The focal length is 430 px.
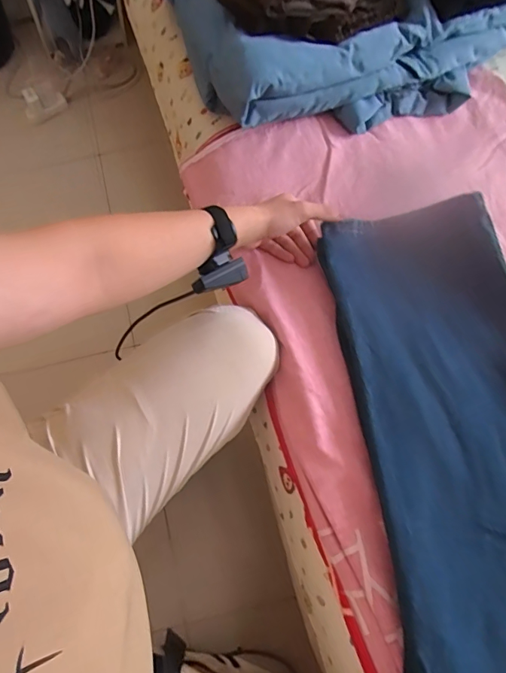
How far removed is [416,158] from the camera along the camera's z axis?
719 mm

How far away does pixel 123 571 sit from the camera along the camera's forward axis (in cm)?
39.2

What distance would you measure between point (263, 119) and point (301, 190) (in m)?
0.13

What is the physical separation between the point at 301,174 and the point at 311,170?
1.7 centimetres

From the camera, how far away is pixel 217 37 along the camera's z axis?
63.5 cm

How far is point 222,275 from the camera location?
21.06 inches

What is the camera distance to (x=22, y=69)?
1134mm

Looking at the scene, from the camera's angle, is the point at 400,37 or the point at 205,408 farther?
the point at 400,37

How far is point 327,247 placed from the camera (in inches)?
23.65

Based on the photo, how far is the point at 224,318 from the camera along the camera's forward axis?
552mm

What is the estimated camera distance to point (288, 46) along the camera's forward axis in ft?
2.05

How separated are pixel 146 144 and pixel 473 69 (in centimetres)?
84.9

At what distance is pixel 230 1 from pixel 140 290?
18.53 inches

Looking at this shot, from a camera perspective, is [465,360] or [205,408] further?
[465,360]

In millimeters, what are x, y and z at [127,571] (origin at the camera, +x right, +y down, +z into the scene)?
(-122, 222, 402)

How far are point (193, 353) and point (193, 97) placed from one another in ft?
1.52

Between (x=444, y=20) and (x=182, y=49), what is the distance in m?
0.41

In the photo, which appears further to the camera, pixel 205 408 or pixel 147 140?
pixel 147 140

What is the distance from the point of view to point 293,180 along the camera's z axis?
665 mm

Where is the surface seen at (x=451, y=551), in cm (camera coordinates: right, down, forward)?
(20.3, 22.6, 50.8)

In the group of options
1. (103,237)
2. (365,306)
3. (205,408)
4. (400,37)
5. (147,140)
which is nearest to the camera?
(103,237)

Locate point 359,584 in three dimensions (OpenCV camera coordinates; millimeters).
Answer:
(108, 266, 501)

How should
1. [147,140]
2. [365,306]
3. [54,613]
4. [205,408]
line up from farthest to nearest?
[147,140], [365,306], [205,408], [54,613]
